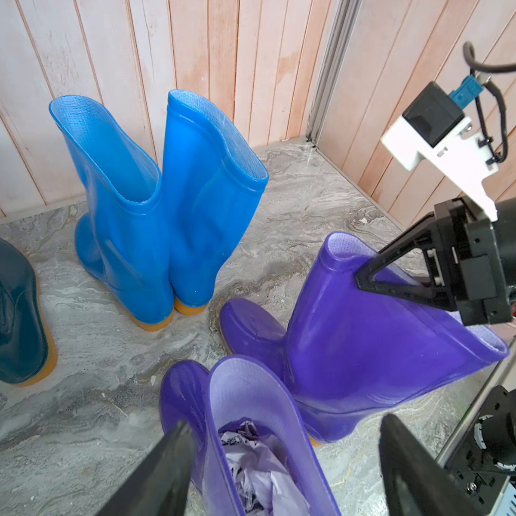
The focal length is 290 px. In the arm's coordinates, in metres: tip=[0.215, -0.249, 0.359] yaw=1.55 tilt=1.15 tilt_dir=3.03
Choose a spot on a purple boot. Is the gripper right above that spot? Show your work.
Purple boot: pixel (367, 350)
Going straight down, the gripper lands at: (243, 474)
Offset right in the image ~ 0.106 m
Offset up in the image ~ 0.091 m
Image right, in the arm's axes = (cos(yaw), sin(yaw)) = (cos(1.55), sin(1.55)) = (0.021, 1.000)
Image up, in the arm's axes = (-sin(yaw), cos(yaw)) = (-1.000, 0.021)
Move = offset right * image right + offset up * image up = 0.106 * (0.021, 1.000) + 0.091 * (-1.000, 0.021) = (-0.089, 0.108) m
New position = tip + move = (0.215, -0.249) + (-0.089, 0.108) = (0.126, -0.141) m
Length of the move = sqrt((-0.089)**2 + 0.108**2) = 0.140 m
Lined up (within 0.02 m)? 0.140 >= 0.02, so no
